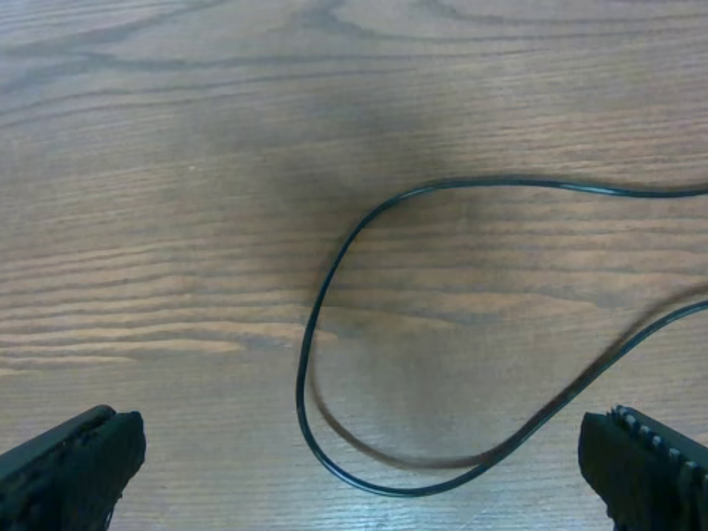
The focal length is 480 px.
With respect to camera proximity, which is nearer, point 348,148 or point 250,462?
point 250,462

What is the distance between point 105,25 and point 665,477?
477 millimetres

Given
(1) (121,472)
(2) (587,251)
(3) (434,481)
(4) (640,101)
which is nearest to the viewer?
(1) (121,472)

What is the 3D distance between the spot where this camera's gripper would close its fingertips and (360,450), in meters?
0.201

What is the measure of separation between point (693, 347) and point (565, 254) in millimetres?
89

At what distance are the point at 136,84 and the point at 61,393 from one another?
0.235 meters

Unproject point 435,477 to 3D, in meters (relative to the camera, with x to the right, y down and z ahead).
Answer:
(0.047, 0.121, 0.272)

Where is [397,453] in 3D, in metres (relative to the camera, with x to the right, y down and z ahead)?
(0.026, 0.110, 0.279)

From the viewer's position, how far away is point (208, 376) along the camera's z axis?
0.305 meters

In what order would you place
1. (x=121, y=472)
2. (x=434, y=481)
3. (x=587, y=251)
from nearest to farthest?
(x=121, y=472) < (x=434, y=481) < (x=587, y=251)

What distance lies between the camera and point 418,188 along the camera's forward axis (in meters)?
0.324

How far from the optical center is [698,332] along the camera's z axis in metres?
0.275

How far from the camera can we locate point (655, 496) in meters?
0.073

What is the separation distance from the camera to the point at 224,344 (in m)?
0.310

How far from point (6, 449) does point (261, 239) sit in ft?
0.690

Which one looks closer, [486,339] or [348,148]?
[486,339]

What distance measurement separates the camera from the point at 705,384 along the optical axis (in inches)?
10.52

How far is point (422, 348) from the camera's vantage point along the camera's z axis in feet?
0.963

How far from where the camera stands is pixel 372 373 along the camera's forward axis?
29.3cm

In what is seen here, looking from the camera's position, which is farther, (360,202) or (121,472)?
(360,202)

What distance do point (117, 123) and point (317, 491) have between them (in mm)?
304

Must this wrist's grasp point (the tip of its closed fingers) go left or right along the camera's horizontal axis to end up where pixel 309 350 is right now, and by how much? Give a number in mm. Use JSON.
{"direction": "left", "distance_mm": 29}

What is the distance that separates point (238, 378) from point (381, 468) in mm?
103

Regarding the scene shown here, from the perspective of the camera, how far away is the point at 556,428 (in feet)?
0.889

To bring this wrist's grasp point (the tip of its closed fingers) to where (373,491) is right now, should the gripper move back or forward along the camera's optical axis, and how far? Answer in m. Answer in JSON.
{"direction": "forward", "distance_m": 0.178}

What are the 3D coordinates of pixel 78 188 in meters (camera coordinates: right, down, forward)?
(-0.204, -0.057, 0.358)

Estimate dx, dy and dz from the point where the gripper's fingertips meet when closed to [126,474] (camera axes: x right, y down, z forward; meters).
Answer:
(-0.047, 0.008, 0.000)
